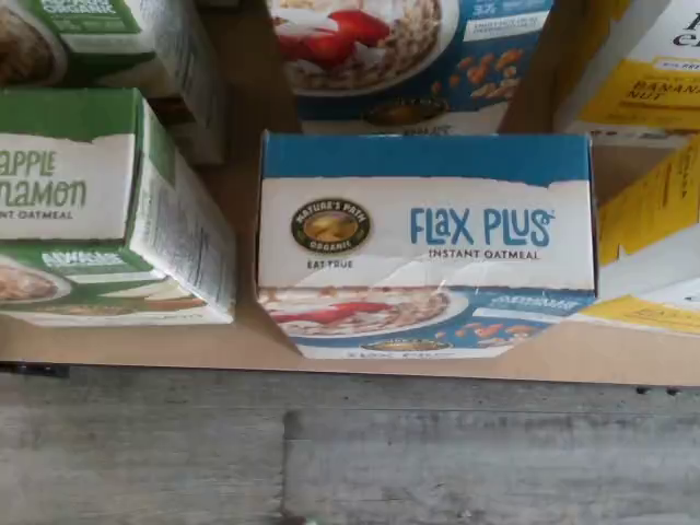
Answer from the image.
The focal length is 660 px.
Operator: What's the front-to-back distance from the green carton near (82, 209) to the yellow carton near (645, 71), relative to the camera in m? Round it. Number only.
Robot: 0.10
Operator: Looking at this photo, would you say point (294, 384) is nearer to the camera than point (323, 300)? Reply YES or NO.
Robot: NO.
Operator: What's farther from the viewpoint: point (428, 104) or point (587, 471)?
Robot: point (587, 471)
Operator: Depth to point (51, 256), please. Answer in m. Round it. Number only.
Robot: 0.25
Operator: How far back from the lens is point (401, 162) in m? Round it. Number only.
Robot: 0.25
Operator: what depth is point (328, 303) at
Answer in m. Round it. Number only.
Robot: 0.25
